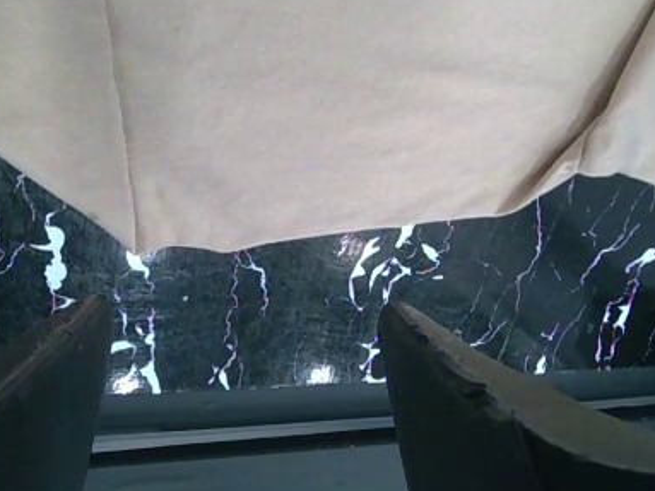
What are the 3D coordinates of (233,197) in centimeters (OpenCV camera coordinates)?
(-3.9, -2.0, 27.2)

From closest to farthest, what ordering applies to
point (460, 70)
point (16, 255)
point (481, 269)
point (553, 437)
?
point (553, 437), point (16, 255), point (460, 70), point (481, 269)

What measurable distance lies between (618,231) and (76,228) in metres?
0.281

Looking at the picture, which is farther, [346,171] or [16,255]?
[346,171]

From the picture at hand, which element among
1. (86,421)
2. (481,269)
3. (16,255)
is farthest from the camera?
(481,269)

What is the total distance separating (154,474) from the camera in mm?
329

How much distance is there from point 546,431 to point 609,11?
27.3 cm

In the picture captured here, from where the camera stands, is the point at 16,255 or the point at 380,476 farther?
the point at 380,476

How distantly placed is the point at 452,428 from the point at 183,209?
0.599 feet

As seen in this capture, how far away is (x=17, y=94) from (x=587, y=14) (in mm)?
238

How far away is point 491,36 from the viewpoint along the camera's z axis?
285 mm

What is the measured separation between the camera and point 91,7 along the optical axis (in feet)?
0.717

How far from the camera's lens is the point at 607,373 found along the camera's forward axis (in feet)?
1.422

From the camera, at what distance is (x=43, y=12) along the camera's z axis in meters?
0.213

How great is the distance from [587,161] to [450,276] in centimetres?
8.4

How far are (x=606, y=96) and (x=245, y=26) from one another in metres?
0.182

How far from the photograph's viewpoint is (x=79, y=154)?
0.769 feet

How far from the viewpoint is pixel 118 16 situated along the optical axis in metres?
0.224

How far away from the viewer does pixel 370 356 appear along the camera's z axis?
0.348 meters

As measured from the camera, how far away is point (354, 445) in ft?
1.228

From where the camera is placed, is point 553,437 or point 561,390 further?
point 561,390

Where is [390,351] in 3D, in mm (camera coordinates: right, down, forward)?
(14, 24, 151)

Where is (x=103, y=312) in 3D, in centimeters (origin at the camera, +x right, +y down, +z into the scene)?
(-4.9, 1.5, 14.3)
